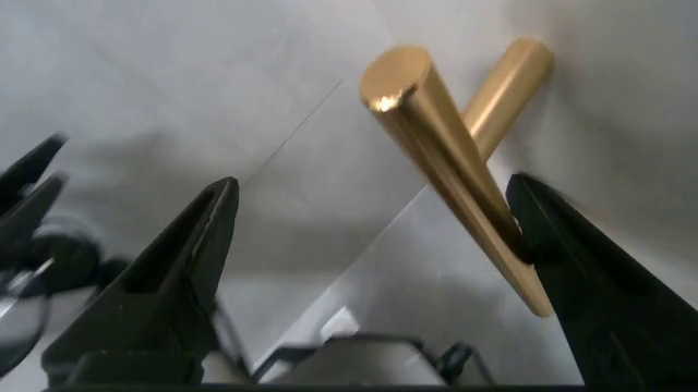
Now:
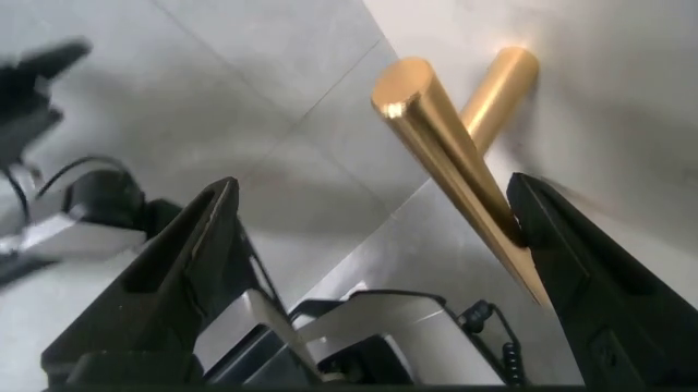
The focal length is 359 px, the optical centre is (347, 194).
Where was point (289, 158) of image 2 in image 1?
[258, 198]
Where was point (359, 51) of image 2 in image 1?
[323, 91]
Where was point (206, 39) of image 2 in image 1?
[162, 87]
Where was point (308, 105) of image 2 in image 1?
[274, 145]
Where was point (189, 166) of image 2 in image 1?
[152, 214]
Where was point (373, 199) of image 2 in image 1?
[348, 233]
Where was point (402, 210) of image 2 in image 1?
[379, 242]
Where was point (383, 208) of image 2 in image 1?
[359, 241]
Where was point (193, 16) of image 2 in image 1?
[147, 66]
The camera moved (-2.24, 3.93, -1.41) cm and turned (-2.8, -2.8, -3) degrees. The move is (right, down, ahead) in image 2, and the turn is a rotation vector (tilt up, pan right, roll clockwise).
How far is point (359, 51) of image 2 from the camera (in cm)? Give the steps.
In image 1: (323, 91)
Lens distortion: small
Without the rotation = (323, 91) rotated by (2.8, 2.8, 3) degrees = (346, 71)
Shift in y = 71 - 51 = 20 px
Pixels from centre = 71 - 194 = -123 px
Depth = (focal length · move down - pixels from centre · move ahead) / shift = (359 · 3.93 - (-123) · (-1.41)) / 20 = (1410.87 - 173.43) / 20 = 1237.44 / 20 = 61.9 cm
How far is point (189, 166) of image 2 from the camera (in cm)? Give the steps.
In image 1: (152, 214)
Lens distortion: small
Without the rotation = (152, 214) rotated by (2.8, 2.8, 3) degrees = (174, 187)
Shift in y = 187 - 166 = 21 px
Pixels from centre = 187 - 194 = -7 px
Depth = (focal length · move down - pixels from centre · move ahead) / shift = (359 · 3.93 - (-7) · (-1.41)) / 21 = (1410.87 - 9.87) / 21 = 1401 / 21 = 66.7 cm
